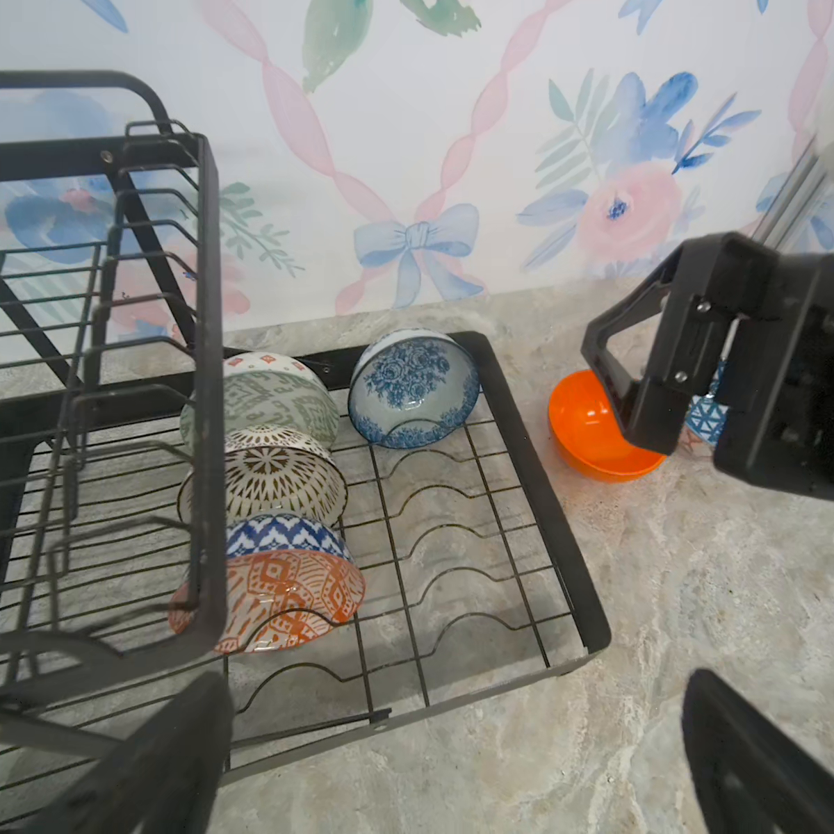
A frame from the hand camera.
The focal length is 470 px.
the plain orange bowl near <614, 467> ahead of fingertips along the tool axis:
30.7 cm
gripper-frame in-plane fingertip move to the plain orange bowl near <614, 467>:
right 14.9 cm and down 13.5 cm
